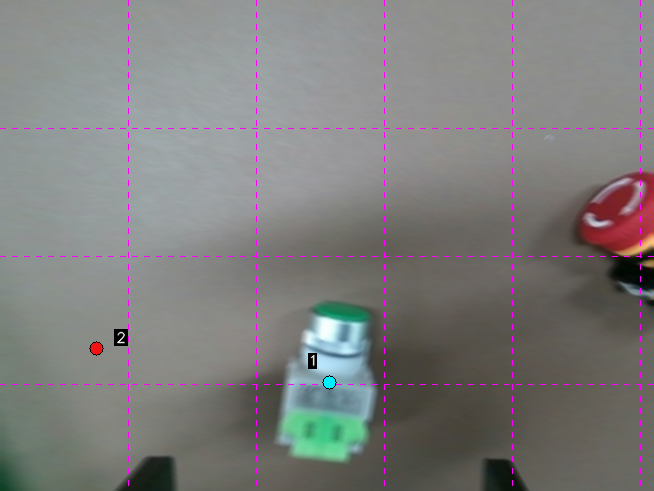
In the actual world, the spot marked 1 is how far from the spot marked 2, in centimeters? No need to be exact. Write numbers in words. eleven centimetres
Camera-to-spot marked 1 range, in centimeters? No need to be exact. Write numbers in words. twenty-two centimetres
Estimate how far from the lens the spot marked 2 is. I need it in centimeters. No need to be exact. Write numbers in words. twenty-four centimetres
